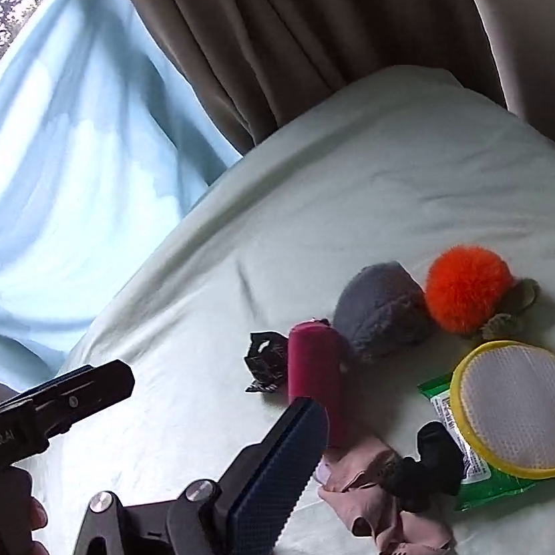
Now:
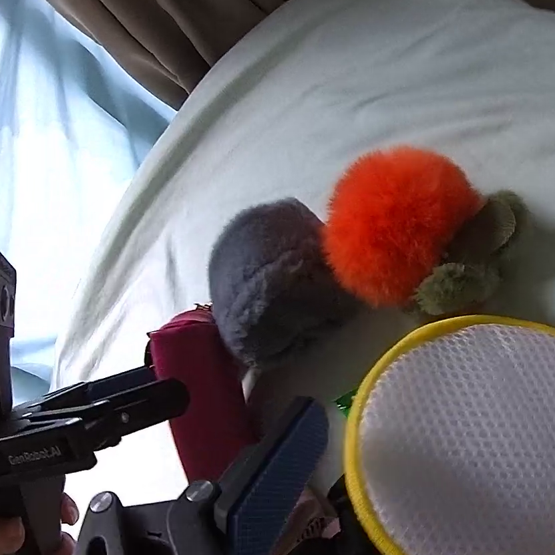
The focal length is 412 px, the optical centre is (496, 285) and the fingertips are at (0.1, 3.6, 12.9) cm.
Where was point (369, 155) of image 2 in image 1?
[458, 248]
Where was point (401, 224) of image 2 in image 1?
[478, 290]
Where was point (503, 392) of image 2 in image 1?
[525, 380]
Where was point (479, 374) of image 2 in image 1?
[517, 364]
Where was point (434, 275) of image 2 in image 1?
[495, 318]
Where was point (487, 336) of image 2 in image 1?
[518, 351]
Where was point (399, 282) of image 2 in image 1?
[471, 320]
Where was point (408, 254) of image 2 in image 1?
[479, 306]
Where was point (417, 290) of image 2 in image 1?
[485, 325]
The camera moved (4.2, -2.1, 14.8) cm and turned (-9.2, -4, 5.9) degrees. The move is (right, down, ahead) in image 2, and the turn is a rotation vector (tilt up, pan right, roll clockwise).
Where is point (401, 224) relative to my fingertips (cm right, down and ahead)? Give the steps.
Match in image 1: (478, 290)
Lens distortion: small
With the camera's turn undone = (478, 290) rotated by (9.2, 4, -5.9) degrees = (504, 224)
Parallax in x = 504 - 401 = 103 px
Pixels from centre = 504 - 496 = 8 px
Depth = (focal length * move right - pixels from centre * move ahead) / parallax = (412 * 4.2 - 8 * 14.8) / 103 = (1730.4 - 118.4) / 103 = 1612 / 103 = 15.7 cm
Right of the camera = (x - centre x) * depth / focal length = (401 - 496) * 15.7 / 412 = -3.6 cm
Down from the camera = (y - centre y) * depth / focal length = (224 - 285) * 15.7 / 412 = -2.3 cm
From the fingertips = (right, down, depth) - fingertips = (-3.6, -2.3, 15.7) - (0.1, 3.6, 12.9) = (-3.7, -5.9, 2.8) cm
Is that point where the fingertips would close? no
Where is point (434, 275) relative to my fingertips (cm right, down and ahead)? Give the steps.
Match in image 1: (495, 318)
Lens distortion: small
With the camera's turn undone = (495, 318) rotated by (9.2, 4, -5.9) degrees = (524, 250)
Parallax in x = 524 - 434 = 90 px
Pixels from centre = 524 - 496 = 28 px
Depth = (focal length * move right - pixels from centre * move ahead) / parallax = (412 * 4.2 - 28 * 14.8) / 90 = (1730.4 - 414.4) / 90 = 1316 / 90 = 14.6 cm
Right of the camera = (x - centre x) * depth / focal length = (434 - 496) * 14.6 / 412 = -2.2 cm
Down from the camera = (y - centre y) * depth / focal length = (275 - 285) * 14.6 / 412 = -0.4 cm
From the fingertips = (right, down, depth) - fingertips = (-2.2, -0.4, 14.6) - (0.1, 3.6, 12.9) = (-2.3, -4.0, 1.7) cm
Is that point where the fingertips would close? no
